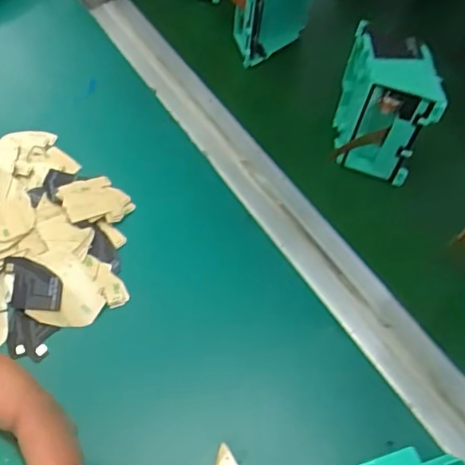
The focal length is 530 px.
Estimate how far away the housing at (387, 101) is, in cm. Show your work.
Opposite edges: (413, 37), (366, 175)
Physical span ≈ 9.5 cm
Span in pixels = √((413 − 366)² + (175 − 37)²) = 146 px
Depth = focal length × physical span ÷ span in pixels = 530 × 9.5 ÷ 146 = 34.5 cm
